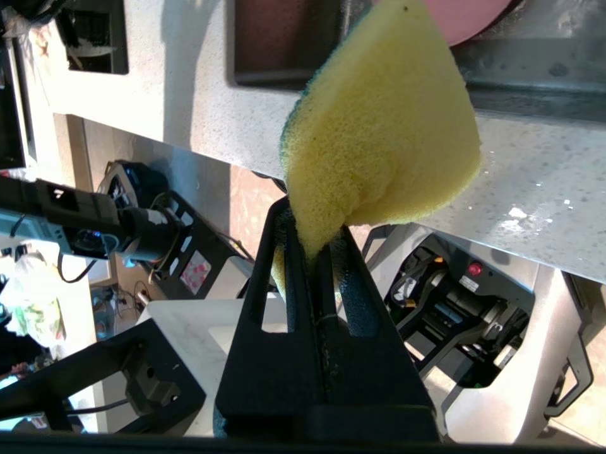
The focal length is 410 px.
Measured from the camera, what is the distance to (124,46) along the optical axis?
677 millimetres

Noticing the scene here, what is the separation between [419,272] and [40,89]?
1.18m

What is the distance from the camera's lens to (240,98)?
50.6cm

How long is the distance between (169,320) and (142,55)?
0.49m

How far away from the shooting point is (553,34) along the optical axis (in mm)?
455

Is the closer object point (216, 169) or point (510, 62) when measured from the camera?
point (510, 62)

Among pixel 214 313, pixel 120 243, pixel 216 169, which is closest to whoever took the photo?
pixel 214 313

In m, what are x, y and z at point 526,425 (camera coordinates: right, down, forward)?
(0.518, 0.465, 0.993)

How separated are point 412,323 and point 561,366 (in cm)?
32.3

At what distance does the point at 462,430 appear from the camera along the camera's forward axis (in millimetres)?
1094

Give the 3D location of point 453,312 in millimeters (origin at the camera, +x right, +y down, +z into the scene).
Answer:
(377, 217, 1067)

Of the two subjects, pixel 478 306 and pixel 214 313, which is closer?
pixel 214 313

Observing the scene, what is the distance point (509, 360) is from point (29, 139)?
1.51m

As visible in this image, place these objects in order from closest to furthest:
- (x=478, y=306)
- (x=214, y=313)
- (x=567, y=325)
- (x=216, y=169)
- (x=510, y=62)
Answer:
(x=214, y=313) → (x=510, y=62) → (x=567, y=325) → (x=478, y=306) → (x=216, y=169)

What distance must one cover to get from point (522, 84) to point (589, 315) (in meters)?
0.65

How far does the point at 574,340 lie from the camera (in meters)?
0.92

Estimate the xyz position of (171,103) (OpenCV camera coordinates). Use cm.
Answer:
(-20.6, -19.3, 61.6)

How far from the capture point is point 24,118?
119.7cm

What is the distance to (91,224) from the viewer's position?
53.7cm

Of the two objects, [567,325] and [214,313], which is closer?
[214,313]

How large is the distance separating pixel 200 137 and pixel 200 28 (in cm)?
14.5

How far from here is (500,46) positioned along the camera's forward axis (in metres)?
0.49

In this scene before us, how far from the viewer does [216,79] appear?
0.53 metres
